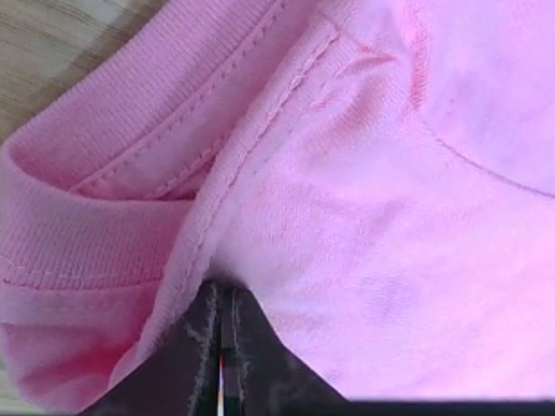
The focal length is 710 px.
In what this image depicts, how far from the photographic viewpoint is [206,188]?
13.3cm

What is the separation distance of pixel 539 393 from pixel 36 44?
186 mm

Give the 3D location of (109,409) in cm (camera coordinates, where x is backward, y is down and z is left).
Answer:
(-8.4, 2.4, 2.0)

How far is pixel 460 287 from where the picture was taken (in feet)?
0.601

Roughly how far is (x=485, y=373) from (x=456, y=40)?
104 mm

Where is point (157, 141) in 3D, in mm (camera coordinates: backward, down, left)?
(-127, -12, 22)

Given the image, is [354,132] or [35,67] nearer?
[35,67]

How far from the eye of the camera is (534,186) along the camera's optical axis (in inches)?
6.99

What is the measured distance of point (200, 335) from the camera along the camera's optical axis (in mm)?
114

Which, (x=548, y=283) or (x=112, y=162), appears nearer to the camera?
(x=112, y=162)

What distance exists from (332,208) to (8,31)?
72mm

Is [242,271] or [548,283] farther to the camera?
[548,283]

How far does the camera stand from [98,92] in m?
0.121

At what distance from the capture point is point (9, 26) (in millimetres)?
111

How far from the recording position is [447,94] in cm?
15.2

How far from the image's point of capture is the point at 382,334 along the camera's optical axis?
0.176 m

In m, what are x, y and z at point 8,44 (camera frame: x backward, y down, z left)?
(-0.112, -0.027, 0.044)

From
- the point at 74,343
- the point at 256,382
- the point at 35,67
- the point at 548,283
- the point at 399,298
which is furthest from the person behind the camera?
the point at 548,283

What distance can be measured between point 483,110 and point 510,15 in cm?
2.1

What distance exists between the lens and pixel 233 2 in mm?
124

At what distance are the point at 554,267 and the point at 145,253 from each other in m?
0.120

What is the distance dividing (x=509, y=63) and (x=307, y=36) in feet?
0.171

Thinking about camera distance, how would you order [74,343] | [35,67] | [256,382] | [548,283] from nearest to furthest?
1. [256,382]
2. [35,67]
3. [74,343]
4. [548,283]
